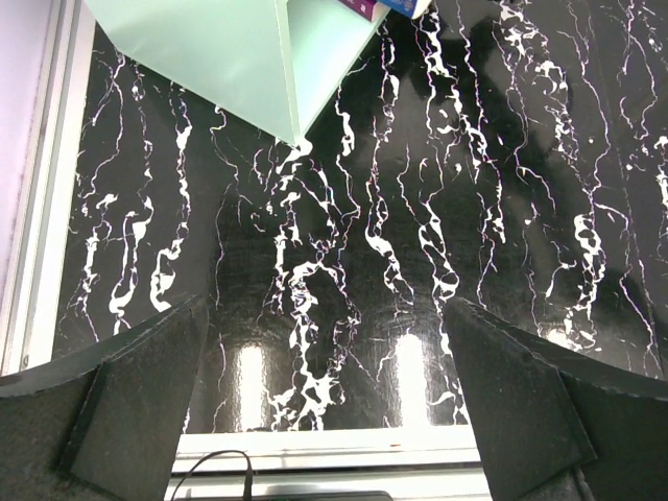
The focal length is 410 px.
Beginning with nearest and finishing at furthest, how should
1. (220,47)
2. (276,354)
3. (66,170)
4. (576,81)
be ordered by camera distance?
(220,47)
(276,354)
(66,170)
(576,81)

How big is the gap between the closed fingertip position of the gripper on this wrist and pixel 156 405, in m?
0.067

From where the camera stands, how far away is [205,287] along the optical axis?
0.400 meters

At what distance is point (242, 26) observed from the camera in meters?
0.297

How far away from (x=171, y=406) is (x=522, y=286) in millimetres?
375

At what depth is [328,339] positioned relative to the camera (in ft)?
1.280

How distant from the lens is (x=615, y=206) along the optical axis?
0.429 metres

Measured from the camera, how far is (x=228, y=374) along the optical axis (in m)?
0.381

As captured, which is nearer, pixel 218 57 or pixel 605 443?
pixel 605 443

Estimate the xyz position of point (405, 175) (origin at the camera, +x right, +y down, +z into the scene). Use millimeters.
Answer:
(74, -83, 432)

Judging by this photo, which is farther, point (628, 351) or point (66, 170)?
point (66, 170)

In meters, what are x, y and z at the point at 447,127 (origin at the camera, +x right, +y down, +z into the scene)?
(0.123, -0.139, 0.447)

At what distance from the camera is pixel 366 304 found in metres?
0.399

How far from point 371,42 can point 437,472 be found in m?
0.460

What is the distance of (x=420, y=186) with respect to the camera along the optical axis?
43.0 centimetres

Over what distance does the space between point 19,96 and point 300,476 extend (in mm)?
495

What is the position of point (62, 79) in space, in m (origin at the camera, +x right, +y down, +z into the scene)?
(-0.307, -0.196, 0.452)

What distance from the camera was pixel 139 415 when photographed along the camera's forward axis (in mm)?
93

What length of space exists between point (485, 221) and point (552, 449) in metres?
0.367

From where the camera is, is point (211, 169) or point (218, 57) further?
point (211, 169)

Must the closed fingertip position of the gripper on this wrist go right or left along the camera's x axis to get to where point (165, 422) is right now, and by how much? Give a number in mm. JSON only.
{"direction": "left", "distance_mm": 44}

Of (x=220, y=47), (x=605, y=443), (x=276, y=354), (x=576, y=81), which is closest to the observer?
(x=605, y=443)

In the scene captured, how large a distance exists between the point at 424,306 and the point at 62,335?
35.0 cm

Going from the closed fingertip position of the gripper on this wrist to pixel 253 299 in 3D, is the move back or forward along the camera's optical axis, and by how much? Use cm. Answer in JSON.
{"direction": "forward", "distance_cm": 24.9}

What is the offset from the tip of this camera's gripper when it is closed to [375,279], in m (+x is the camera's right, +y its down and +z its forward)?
(0.041, 0.005, 0.256)

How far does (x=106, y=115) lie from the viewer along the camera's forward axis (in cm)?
44.2

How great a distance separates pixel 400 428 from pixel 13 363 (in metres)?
0.369
